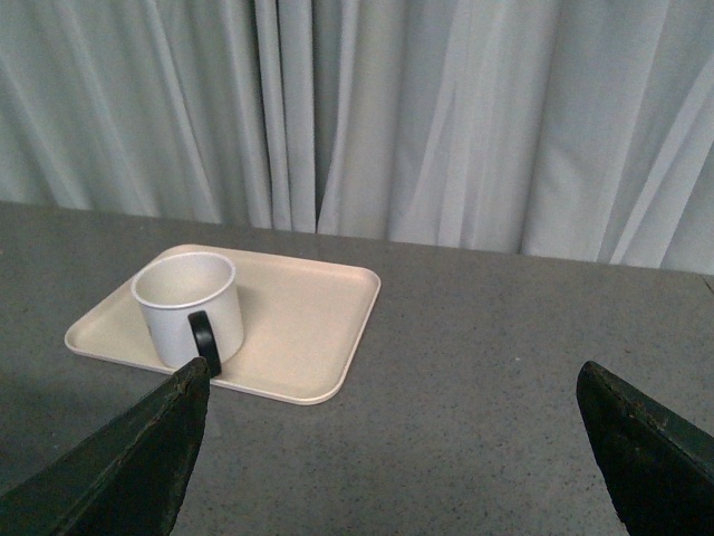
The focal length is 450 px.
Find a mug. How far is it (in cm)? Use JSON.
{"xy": [184, 293], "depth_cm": 45.1}
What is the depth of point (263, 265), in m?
0.597
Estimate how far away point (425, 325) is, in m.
0.486
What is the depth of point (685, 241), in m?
0.547
